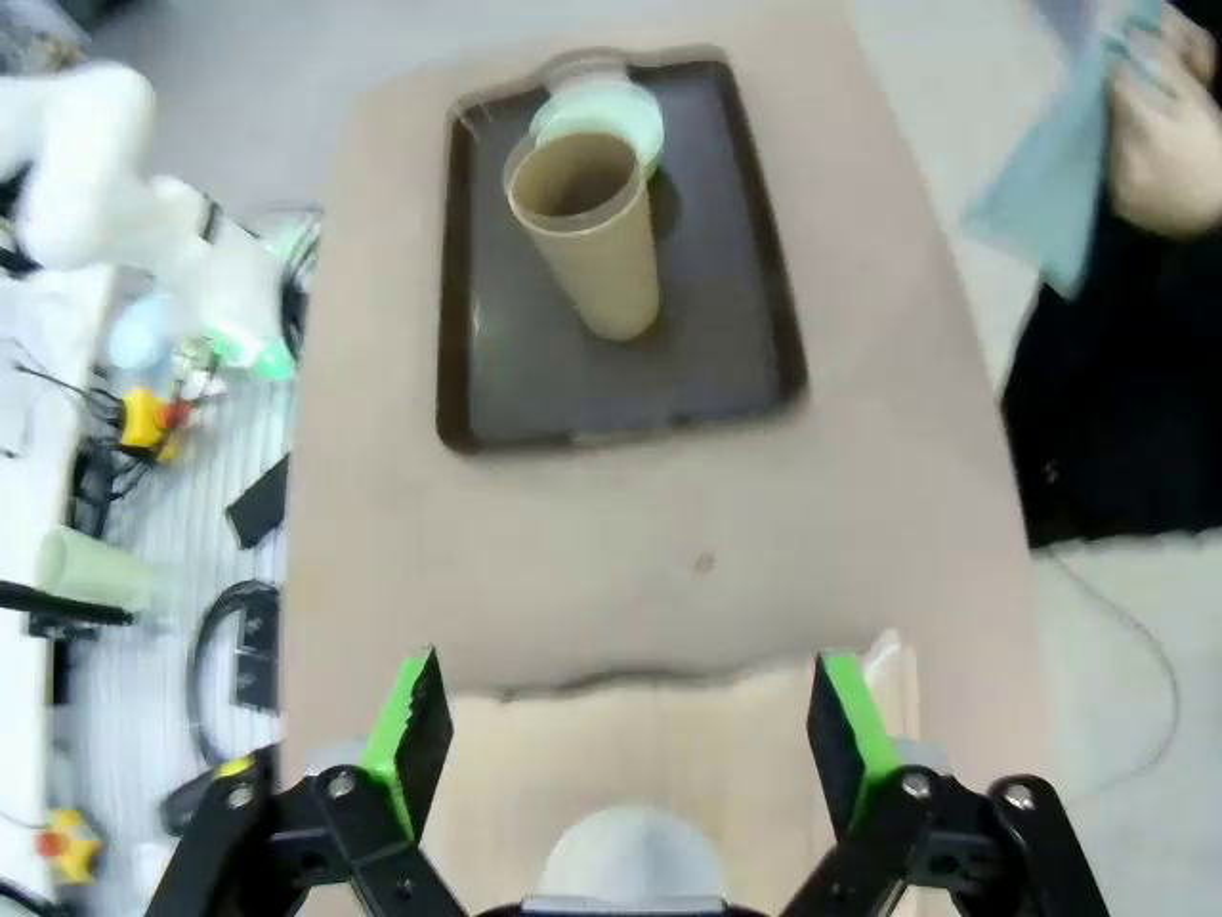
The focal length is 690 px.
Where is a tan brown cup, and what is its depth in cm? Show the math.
Location: (575, 190)
Edge pixels: (542, 255), (648, 212)
Span in pixels = sqrt((648 - 542)**2 + (255 - 212)**2) = 114 px
Actual span ~ 7.2 cm
Depth = focal length * actual span / span in pixels = 690 * 7.2 / 114 = 43.6 cm
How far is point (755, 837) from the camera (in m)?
0.409
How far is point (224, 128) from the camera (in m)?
2.114
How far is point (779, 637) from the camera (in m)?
0.459
